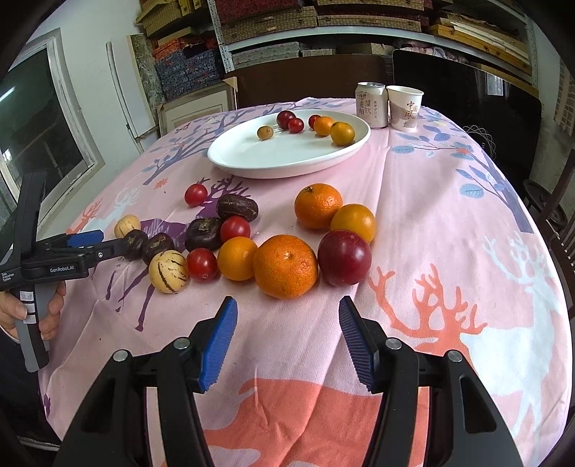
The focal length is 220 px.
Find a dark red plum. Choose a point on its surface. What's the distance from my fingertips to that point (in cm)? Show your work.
Where the fingertips would meet: at (291, 306), depth ≈ 12.9 cm
Dark red plum: at (344, 257), depth ≈ 14.4 cm
Ahead = object depth - fingertip depth = 14.4 - 12.9 = 1.5 cm
Right of the fingertips ≈ 3.6 cm
Down from the fingertips ≈ -2.8 cm
Total distance = √(ahead² + right² + down²) = √(1.5² + 3.6² + (-2.8)²) = 4.8 cm
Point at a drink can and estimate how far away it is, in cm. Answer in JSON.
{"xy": [372, 104], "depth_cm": 32.8}
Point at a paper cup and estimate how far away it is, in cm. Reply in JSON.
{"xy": [404, 108], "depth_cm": 30.3}
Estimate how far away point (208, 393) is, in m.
0.12
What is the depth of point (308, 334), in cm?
14.3
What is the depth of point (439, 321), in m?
0.13
